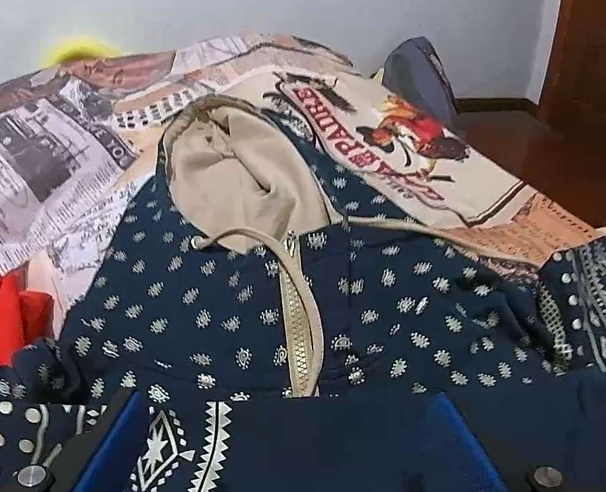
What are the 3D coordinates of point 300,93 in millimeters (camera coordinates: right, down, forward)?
(-2, -203, 512)

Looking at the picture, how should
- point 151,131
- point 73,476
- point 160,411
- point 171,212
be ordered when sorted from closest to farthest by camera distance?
point 73,476 < point 160,411 < point 171,212 < point 151,131

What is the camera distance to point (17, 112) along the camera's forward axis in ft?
1.473

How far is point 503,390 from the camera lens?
22.4cm

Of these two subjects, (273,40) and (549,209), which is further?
(273,40)

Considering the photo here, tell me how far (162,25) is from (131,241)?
116.4cm

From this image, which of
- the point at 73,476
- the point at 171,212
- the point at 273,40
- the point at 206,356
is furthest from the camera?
the point at 273,40

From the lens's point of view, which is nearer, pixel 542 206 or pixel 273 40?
pixel 542 206

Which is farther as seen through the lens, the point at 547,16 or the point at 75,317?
the point at 547,16

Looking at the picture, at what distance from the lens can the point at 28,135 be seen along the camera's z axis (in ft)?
1.429

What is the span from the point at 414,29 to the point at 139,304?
161.0cm

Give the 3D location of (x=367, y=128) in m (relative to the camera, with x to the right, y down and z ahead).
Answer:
(0.085, -0.156, 0.517)

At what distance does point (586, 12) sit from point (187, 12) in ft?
5.542

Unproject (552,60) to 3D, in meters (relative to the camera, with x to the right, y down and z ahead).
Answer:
(1.236, -0.953, 1.583)

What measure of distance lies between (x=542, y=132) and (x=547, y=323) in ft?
6.223

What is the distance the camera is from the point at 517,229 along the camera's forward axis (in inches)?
14.47

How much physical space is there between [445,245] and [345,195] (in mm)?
94

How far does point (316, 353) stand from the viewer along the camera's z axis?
0.219 metres

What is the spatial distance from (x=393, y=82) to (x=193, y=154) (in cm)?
122.3

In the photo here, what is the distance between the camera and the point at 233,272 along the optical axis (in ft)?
0.846

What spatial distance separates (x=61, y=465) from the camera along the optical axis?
66mm

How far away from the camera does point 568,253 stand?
280 millimetres

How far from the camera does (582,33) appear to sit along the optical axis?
1347mm
